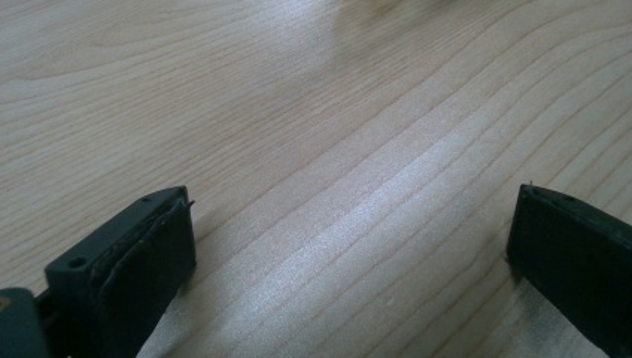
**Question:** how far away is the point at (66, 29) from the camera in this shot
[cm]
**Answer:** 13.8 centimetres or so.

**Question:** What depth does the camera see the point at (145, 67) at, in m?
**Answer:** About 0.127 metres.

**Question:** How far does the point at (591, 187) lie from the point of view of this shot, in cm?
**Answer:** Roughly 10.4 centimetres from the viewpoint.

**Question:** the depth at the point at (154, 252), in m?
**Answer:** 0.067 metres.

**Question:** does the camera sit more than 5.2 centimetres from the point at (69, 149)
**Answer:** yes

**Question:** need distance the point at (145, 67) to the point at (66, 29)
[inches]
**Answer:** Close to 1.8 inches.

